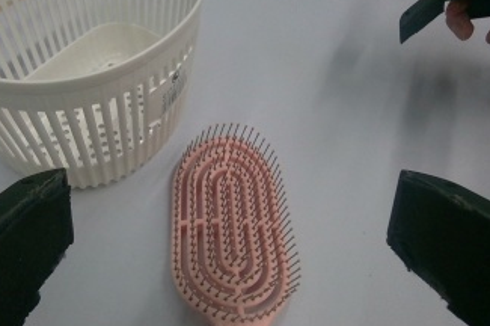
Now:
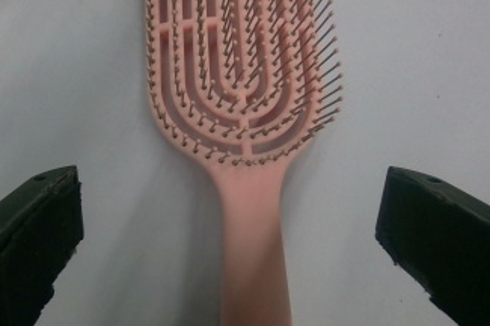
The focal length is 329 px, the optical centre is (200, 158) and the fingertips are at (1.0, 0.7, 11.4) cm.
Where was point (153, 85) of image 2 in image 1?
[175, 261]
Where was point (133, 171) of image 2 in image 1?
out of view
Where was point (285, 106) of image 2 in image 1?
[265, 280]
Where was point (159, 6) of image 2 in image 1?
[181, 210]
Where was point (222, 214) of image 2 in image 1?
out of view
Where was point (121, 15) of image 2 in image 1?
[155, 213]
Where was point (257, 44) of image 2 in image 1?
[245, 237]
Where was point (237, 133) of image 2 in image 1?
[234, 298]
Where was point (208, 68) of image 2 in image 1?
[213, 252]
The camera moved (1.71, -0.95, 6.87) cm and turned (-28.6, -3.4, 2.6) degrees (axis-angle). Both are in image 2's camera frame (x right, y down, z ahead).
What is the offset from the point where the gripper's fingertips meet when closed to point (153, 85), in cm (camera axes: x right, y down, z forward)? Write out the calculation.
Same point in image 1: (175, 261)
Lens distortion: small
Corrected for the turn = (175, 261) rotated by (28.6, 3.4, -2.6) degrees = (196, 93)
Disparity in x = 196 - 153 = 43 px
Pixels from centre = 196 - 200 = -4 px
Depth = (focal length × move right - pixels from centre × move ahead) / disparity = (329 × 1.71 - (-4) × 6.87) / 43 = (562.59 - (-27.48)) / 43 = 590.07 / 43 = 13.7 cm
Right of the camera = (x - centre x) × depth / focal length = (153 - 200) × 13.7 / 329 = -2.0 cm
Down from the camera = (y - centre y) × depth / focal length = (85 - 158) × 13.7 / 329 = -3.0 cm
Offset = (right, down, depth) - fingertips = (-2.0, -3.0, 13.7) - (1.0, 0.7, 11.4) = (-3.0, -3.7, 2.3) cm
Would closing now pinch that exact spot? no
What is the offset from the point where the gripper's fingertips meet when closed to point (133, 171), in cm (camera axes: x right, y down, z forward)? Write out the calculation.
Same point in image 1: out of view, so can't triangulate
Estimated depth ≈ 13.7 cm
Right of the camera = (x - centre x) × depth / focal length = (133 - 200) × 13.7 / 329 = -2.8 cm
Down from the camera = (y - centre y) × depth / focal length = (171 - 158) × 13.7 / 329 = 0.5 cm
Offset = (right, down, depth) - fingertips = (-2.8, 0.5, 13.7) - (1.0, 0.7, 11.4) = (-3.8, -0.2, 2.3) cm
Would closing now pinch that exact spot? no
